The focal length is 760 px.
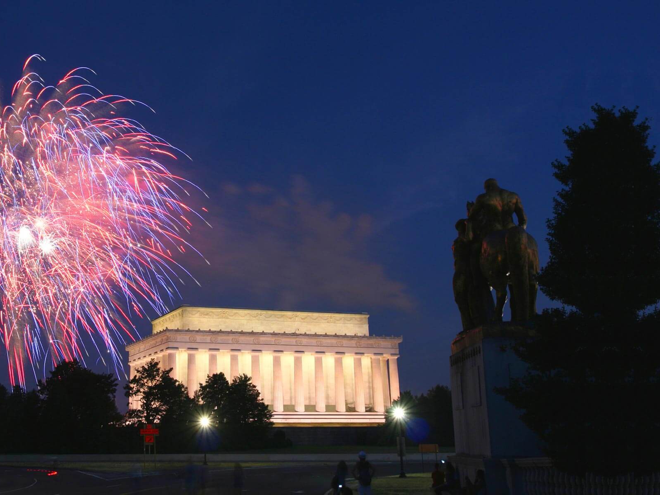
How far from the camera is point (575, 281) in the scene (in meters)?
18.9

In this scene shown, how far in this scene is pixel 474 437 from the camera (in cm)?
2111

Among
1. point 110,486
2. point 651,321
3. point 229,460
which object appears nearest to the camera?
point 651,321

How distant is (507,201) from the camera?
74.6 feet

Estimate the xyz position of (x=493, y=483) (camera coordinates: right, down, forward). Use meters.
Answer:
(4.11, 5.92, 19.11)

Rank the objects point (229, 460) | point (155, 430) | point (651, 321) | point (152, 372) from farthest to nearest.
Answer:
1. point (152, 372)
2. point (229, 460)
3. point (155, 430)
4. point (651, 321)

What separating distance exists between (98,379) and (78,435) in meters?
6.06

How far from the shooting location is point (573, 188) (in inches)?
820

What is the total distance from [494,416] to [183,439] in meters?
57.3

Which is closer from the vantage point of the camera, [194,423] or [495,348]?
[495,348]

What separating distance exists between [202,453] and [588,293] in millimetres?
52867

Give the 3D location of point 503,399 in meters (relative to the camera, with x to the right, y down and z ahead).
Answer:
(4.55, 3.99, 19.97)

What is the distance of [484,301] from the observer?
2321 cm

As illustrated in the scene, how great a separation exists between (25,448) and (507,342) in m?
66.1

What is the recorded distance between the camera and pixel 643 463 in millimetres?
16886

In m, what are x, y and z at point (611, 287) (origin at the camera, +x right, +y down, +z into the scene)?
(6.89, 0.98, 18.62)

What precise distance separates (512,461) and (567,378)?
2.63 metres

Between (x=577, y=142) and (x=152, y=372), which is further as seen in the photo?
(x=152, y=372)

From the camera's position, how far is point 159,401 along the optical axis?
3012 inches

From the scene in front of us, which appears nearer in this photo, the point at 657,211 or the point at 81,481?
the point at 657,211

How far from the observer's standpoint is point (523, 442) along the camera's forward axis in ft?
64.9

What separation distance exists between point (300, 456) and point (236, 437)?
10.1 m

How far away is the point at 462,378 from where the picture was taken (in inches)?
888
